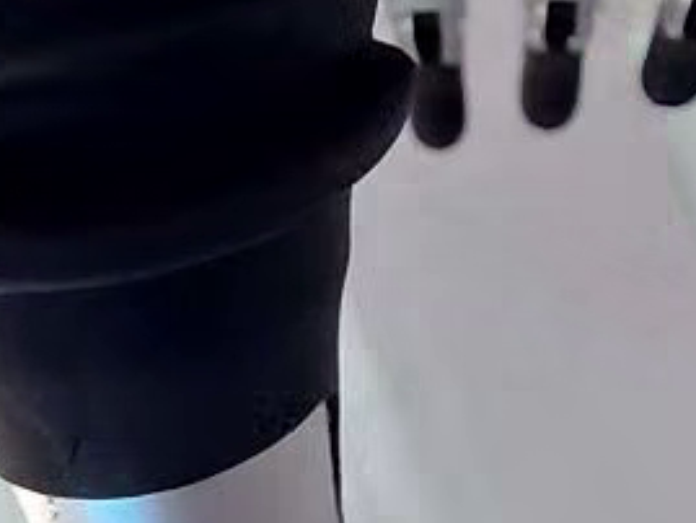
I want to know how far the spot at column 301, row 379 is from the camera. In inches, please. ~2.7 in.
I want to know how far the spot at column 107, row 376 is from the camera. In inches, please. ~2.6 in.
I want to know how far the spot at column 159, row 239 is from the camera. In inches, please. ~2.3 in.
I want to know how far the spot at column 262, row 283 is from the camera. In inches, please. ~2.5 in.
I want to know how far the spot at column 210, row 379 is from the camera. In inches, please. ~2.6 in.
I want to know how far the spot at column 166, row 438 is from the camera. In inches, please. ~2.7 in.
